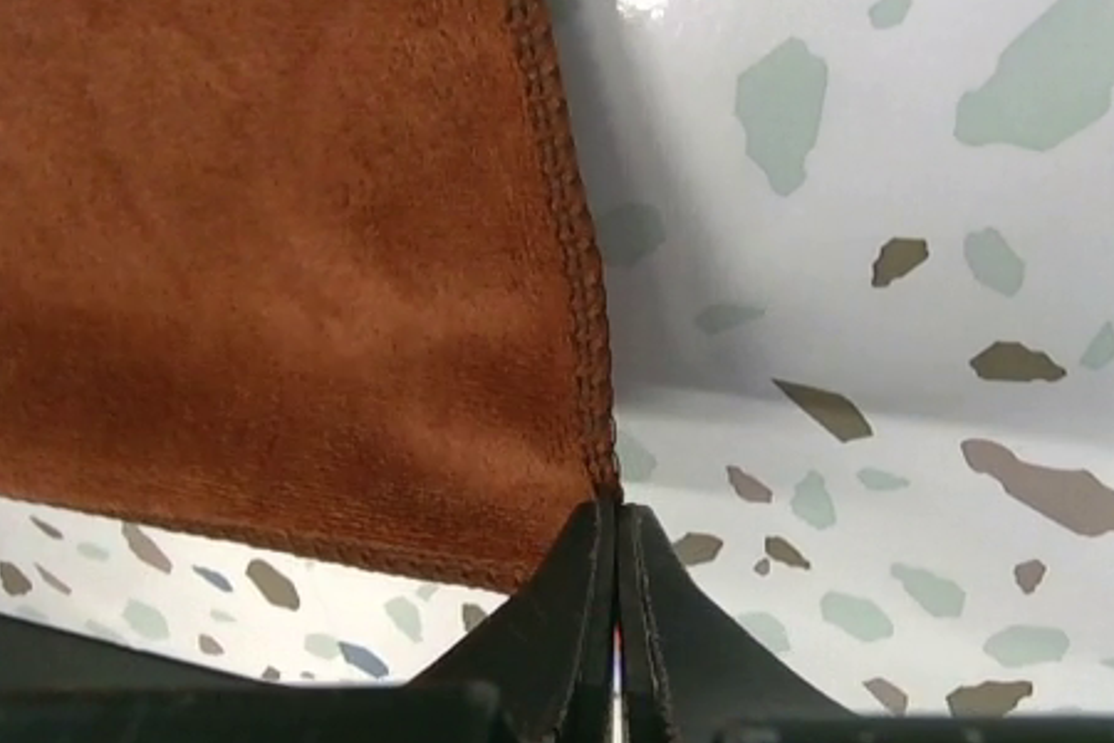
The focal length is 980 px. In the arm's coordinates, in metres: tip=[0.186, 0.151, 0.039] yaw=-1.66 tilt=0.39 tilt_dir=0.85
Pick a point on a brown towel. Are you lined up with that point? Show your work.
Brown towel: pixel (201, 226)
Where the gripper would land: (677, 399)
Error right in the image ≈ -0.090 m
Error up in the image ≈ 0.023 m
Image right, in the arm's axes = (cos(yaw), sin(yaw)) = (cos(-1.66), sin(-1.66)) = (-0.089, -0.996)
Image up, in the arm's axes = (-sin(yaw), cos(yaw)) = (0.996, -0.089)
Move = error right × image right + error up × image up = -0.090 × (-0.089, -0.996) + 0.023 × (0.996, -0.089) = (0.031, 0.088) m
New position = tip + move = (0.186, 0.151) + (0.031, 0.088) = (0.217, 0.239) m
Length of the move = √(0.031² + 0.088²) = 0.093 m
Lined up (within 0.02 m)? 0.093 ≥ 0.02, so no
